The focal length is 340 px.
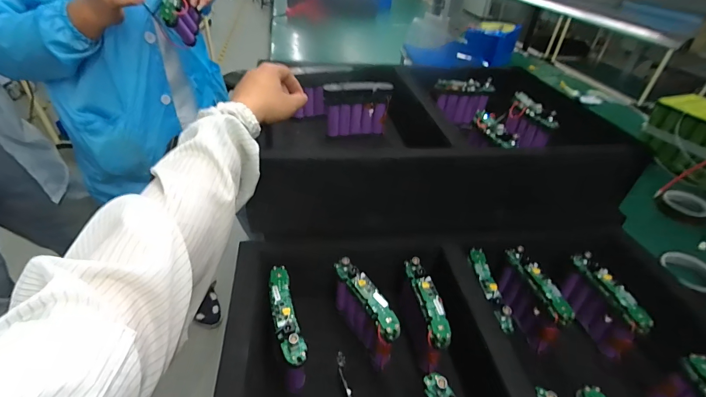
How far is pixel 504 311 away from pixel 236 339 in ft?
0.95

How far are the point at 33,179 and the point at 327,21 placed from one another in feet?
5.57

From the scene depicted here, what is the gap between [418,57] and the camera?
44.40 inches

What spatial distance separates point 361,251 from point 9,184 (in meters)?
0.77

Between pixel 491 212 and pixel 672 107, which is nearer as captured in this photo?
pixel 491 212

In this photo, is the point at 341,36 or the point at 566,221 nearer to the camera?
the point at 566,221

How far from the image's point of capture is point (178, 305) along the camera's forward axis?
238 millimetres

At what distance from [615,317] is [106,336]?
1.709 ft

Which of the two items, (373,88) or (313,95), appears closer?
(373,88)

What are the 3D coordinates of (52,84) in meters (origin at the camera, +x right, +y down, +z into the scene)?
(-0.584, -0.223, 0.671)

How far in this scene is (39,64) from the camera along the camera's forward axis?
623 millimetres

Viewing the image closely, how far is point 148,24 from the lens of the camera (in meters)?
0.67

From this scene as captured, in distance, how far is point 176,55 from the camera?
74.2 cm

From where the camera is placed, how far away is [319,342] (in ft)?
1.46

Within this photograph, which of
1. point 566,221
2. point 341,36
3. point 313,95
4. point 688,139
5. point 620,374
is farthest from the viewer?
point 341,36

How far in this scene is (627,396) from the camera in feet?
1.36

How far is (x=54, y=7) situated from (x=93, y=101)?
17.5 centimetres

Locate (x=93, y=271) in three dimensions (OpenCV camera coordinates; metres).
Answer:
(-0.155, 0.044, 0.207)

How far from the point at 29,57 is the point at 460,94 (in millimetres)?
782

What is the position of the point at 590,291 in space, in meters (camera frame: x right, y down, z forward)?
(0.315, 0.124, 0.458)

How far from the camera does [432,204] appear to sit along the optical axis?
483mm

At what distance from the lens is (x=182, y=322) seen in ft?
0.79

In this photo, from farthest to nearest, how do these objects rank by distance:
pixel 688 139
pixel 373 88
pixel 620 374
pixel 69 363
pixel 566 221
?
pixel 688 139
pixel 373 88
pixel 566 221
pixel 620 374
pixel 69 363
